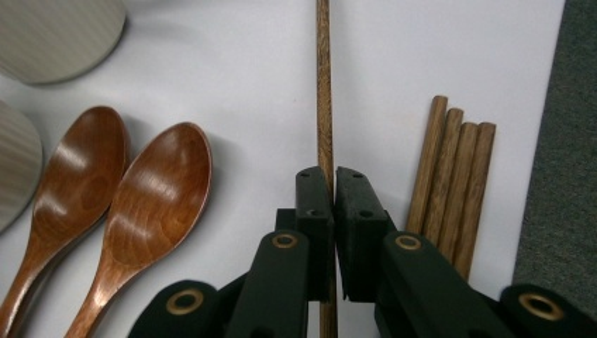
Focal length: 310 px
The camera's distance to the spot at pixel (x=61, y=196) comes out to 14.4 cm.
For the spot at pixel (x=89, y=242) versus the spot at pixel (x=238, y=16), closer to the camera is the spot at pixel (x=89, y=242).
Looking through the camera, the spot at pixel (x=126, y=65) is about 18.3 cm away.
The camera depth at the spot at pixel (x=195, y=252) is 13.6 cm.
